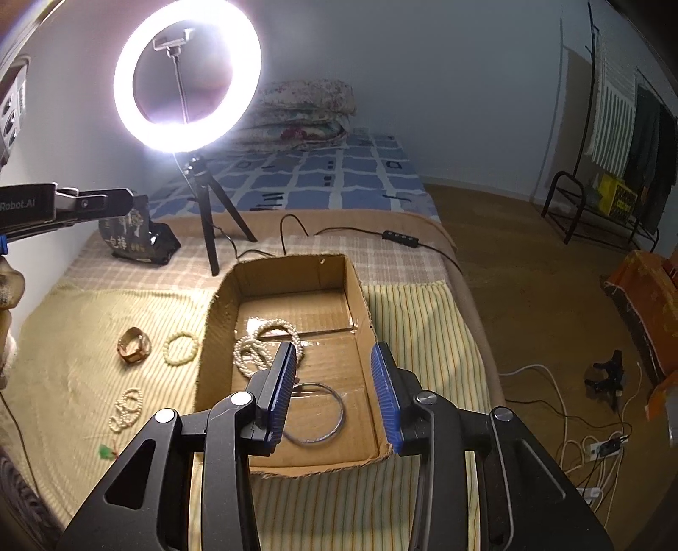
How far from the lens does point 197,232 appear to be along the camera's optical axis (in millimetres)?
529

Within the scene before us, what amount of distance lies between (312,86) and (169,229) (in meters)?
0.814

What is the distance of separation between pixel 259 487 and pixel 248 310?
0.765 ft

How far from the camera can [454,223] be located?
47.18 inches

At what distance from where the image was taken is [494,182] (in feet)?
4.826

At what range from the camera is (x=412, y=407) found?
74 millimetres

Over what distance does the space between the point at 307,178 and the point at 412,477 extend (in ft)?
2.595

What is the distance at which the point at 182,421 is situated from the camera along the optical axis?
6.5cm

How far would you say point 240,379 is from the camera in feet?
0.908

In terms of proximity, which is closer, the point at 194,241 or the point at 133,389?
the point at 133,389

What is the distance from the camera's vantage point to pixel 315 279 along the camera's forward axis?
0.369 metres

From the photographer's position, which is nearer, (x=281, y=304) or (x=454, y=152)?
(x=281, y=304)

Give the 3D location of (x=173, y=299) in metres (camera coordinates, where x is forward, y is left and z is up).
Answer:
(0.370, 0.261, -0.029)

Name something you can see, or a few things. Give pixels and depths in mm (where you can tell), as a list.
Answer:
- thin dark bangle (322, 411)
- long cream bead necklace (254, 348)
- open cardboard box (365, 322): 280 mm
- gold watch (134, 346): 305 mm
- bead bracelet (181, 348)
- black tripod (204, 212): 391 mm

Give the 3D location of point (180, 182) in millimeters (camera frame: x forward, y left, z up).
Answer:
(861, 612, 398)

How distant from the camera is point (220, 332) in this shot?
285 mm

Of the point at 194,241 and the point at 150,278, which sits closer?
the point at 150,278

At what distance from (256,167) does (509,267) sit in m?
1.122
